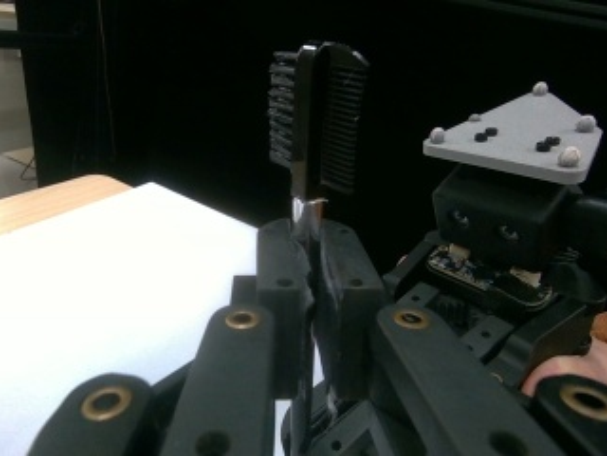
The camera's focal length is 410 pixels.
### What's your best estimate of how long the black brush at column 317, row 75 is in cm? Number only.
3.3

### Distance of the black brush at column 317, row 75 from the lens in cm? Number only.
8.6

